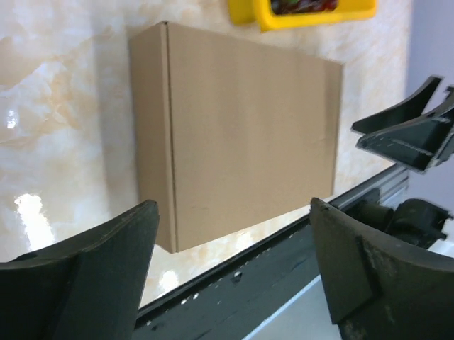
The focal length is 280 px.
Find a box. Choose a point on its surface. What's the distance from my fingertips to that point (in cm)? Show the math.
Where the fingertips would meet: at (232, 206), depth ≈ 14.9 cm
Box: at (237, 115), depth ≈ 25.5 cm
Ahead = object depth - fingertip depth = 25.5 - 14.9 = 10.6 cm
Right of the fingertips ≈ 0.5 cm
Down from the fingertips ≈ -7.0 cm
Total distance = sqrt(ahead^2 + right^2 + down^2) = sqrt(10.6^2 + 0.5^2 + (-7.0)^2) = 12.7 cm
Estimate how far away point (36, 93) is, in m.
0.204
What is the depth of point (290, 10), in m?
0.294
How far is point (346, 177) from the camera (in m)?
0.549
